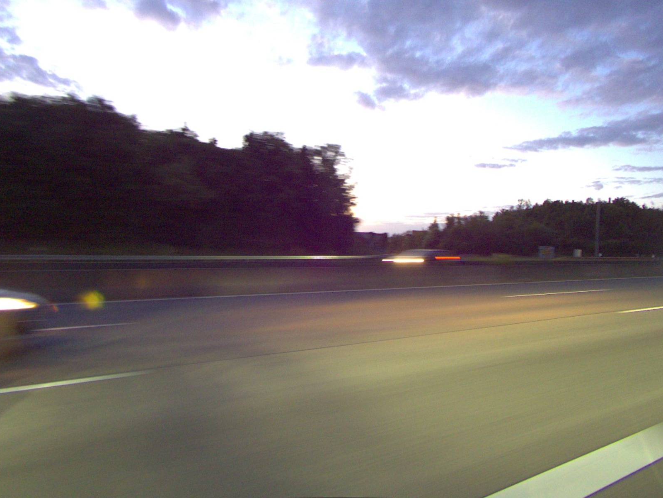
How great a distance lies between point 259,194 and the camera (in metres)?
42.2

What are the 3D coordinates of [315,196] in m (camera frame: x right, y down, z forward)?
(-1.88, -5.83, 47.50)

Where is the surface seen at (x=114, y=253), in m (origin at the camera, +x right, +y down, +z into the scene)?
(-17.87, 0.39, 34.18)

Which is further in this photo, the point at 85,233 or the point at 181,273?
the point at 85,233

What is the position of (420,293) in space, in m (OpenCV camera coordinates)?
(3.09, 1.47, 14.05)

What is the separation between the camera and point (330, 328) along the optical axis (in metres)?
7.67

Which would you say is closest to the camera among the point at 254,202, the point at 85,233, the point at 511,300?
the point at 511,300

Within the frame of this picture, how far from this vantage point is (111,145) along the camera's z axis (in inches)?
1337

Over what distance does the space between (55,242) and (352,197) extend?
35.2 metres

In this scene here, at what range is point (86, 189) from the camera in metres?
33.1

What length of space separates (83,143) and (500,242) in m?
68.1

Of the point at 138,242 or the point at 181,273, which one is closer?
the point at 181,273

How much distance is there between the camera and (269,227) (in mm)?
44701

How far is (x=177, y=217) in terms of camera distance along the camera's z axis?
126ft

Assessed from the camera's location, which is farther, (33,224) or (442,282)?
(33,224)

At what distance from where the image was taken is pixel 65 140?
105 feet

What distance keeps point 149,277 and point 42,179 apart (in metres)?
26.8

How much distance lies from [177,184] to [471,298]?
32476 millimetres

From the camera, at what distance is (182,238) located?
38335mm

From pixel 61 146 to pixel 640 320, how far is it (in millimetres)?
37533

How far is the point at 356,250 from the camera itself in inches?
2340

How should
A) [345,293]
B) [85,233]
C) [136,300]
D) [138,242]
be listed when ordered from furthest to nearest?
[138,242], [85,233], [345,293], [136,300]

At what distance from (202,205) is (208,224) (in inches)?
135
